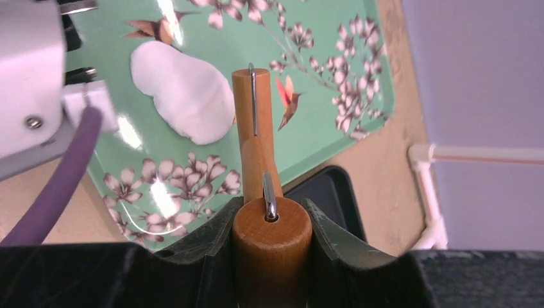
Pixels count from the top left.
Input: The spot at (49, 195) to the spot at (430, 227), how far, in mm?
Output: 640 mm.
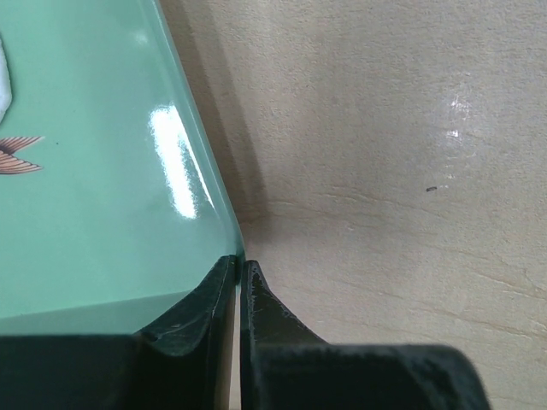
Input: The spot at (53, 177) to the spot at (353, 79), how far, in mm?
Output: 126 mm.
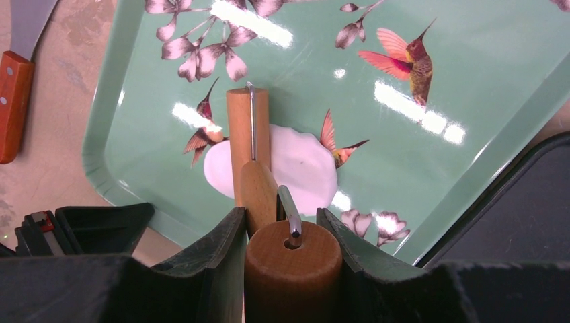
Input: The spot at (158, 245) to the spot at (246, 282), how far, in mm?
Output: 259 mm.
